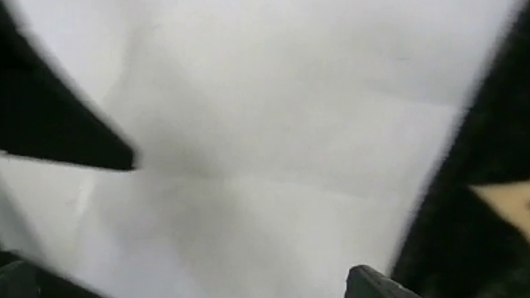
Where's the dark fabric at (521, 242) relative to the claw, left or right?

Right.

